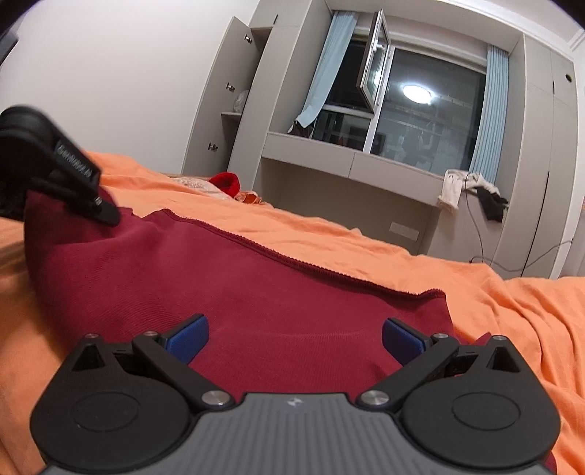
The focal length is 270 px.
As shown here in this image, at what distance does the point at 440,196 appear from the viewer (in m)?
1.566

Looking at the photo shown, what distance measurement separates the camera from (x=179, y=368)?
0.222 feet

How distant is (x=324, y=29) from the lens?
6.586 ft

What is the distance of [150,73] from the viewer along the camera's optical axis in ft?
4.492

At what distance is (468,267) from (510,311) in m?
0.250

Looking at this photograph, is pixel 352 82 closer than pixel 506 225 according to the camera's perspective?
No

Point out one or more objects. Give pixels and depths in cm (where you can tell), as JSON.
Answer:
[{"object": "orange bedspread", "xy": [512, 311], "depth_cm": 34.2}, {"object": "dark red garment", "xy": [256, 292], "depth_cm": 23.5}, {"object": "open cupboard", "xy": [234, 109], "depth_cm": 220.7}, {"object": "grey window ledge", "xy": [347, 164]}]

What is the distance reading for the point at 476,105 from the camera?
81.07 inches

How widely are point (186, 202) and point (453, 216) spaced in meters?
1.663

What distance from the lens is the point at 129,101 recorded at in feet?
4.407

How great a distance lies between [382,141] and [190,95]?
1.839 meters

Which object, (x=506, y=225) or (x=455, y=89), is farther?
(x=455, y=89)

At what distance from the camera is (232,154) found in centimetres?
211.2

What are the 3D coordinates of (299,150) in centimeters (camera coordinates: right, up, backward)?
(1.4, 78.8, -192.3)

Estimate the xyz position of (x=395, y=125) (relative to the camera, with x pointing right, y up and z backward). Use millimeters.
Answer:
(983, 1314, -2388)

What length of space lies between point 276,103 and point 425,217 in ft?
5.123

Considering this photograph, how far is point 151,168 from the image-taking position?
177.1cm

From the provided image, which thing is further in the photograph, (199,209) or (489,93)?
(489,93)
